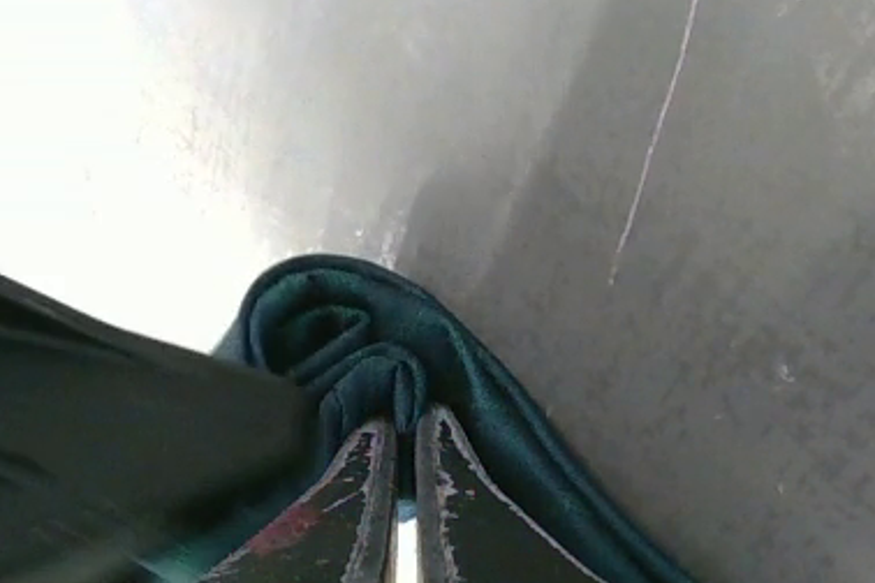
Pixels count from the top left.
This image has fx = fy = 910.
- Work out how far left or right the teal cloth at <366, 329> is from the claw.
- Left by 0.7 cm
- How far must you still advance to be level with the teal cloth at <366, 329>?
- 0.8 cm
